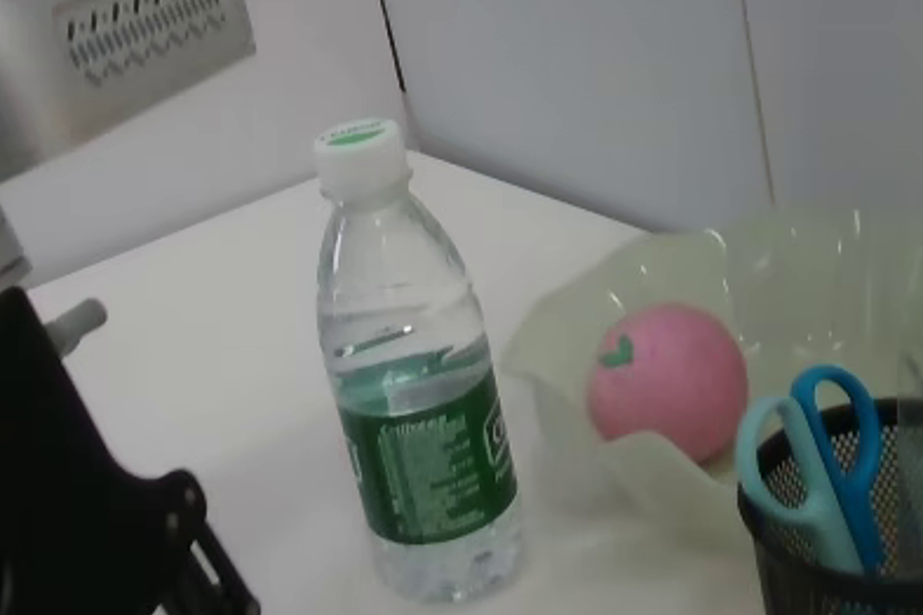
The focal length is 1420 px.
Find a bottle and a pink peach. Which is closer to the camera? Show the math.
Bottle: pixel (412, 418), depth ≈ 49.9 cm
Pink peach: pixel (663, 372), depth ≈ 55.4 cm
Comparison: 49.9 < 55.4
Closer: bottle
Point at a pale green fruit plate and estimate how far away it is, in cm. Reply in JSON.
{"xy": [917, 278], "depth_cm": 60.8}
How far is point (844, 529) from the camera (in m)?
0.382
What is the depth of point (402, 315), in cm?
49.7
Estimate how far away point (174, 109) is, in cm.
96.0
